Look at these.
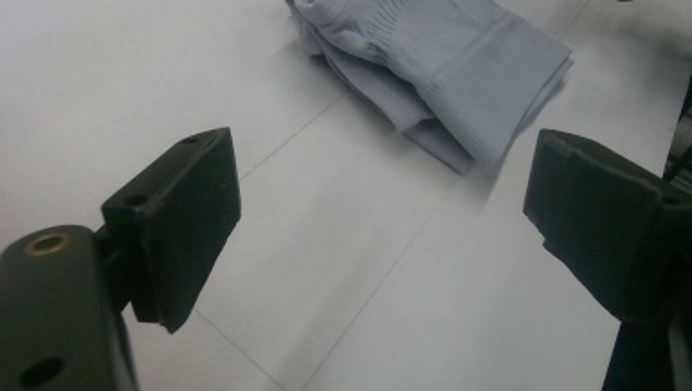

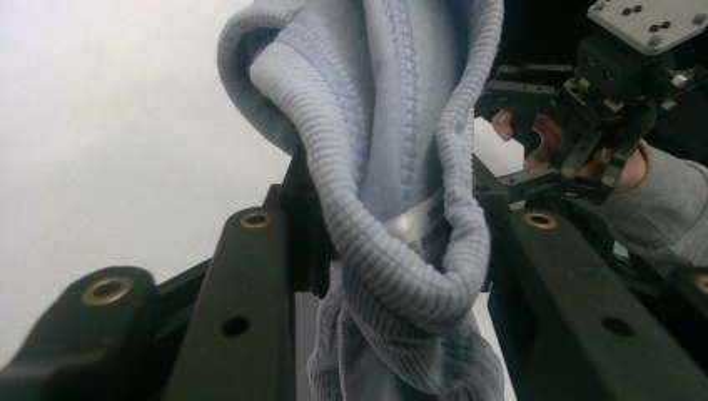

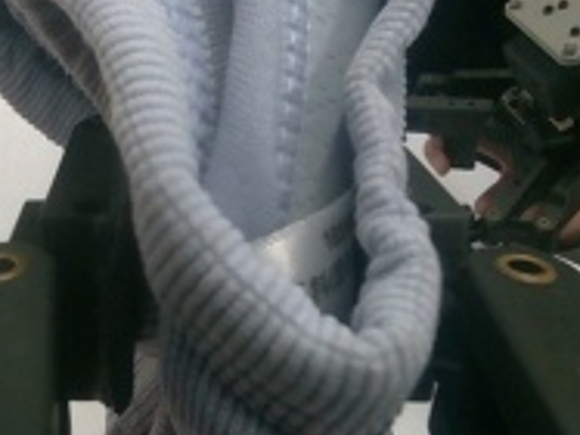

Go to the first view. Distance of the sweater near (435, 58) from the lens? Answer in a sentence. The z-distance from the camera to the sweater near (435, 58) is 9 inches.
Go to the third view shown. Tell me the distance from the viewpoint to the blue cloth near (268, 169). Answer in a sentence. The camera's distance to the blue cloth near (268, 169) comes out to 3 inches.
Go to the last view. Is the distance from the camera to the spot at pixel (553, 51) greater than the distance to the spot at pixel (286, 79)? yes
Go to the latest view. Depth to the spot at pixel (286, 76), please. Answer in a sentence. The range from the camera to the spot at pixel (286, 76) is 3 inches.
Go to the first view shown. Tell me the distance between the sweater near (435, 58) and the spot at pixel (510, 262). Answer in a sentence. The 3D distance between the sweater near (435, 58) and the spot at pixel (510, 262) comes to 5 inches.
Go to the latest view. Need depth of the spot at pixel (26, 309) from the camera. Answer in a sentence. From where the picture was taken, the spot at pixel (26, 309) is about 3 inches away.
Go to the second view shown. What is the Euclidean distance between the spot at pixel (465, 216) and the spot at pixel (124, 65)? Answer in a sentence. The actual distance between the spot at pixel (465, 216) and the spot at pixel (124, 65) is close to 10 inches.
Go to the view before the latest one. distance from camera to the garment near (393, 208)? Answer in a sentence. Seen from the camera, the garment near (393, 208) lies at a depth of 3 inches.
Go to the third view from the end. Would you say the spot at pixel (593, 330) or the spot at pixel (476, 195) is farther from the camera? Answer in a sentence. Of the pair the spot at pixel (593, 330) and the spot at pixel (476, 195), the one farther out is the spot at pixel (476, 195).
